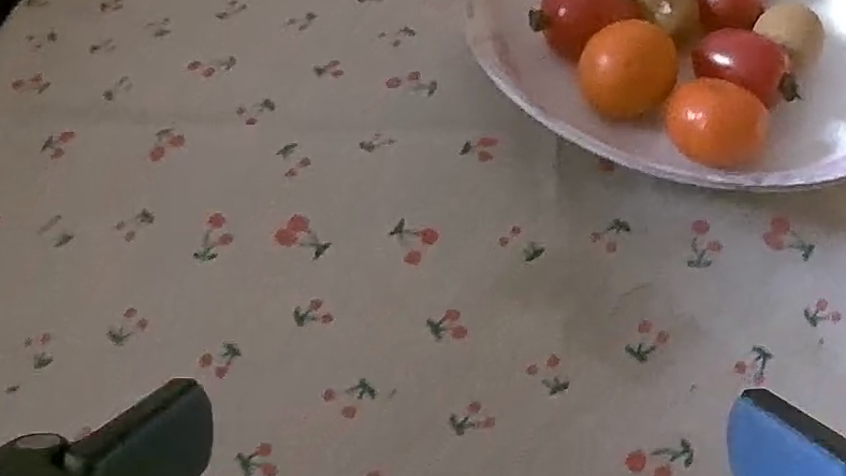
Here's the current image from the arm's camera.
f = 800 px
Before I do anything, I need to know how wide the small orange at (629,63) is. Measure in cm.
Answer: My estimate is 3.4 cm.
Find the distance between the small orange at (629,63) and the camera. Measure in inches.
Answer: About 10.2 in from the camera.
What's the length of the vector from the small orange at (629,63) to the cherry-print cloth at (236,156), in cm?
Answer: approx 14.1 cm
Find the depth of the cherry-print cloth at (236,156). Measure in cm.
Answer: Approximately 27.8 cm.
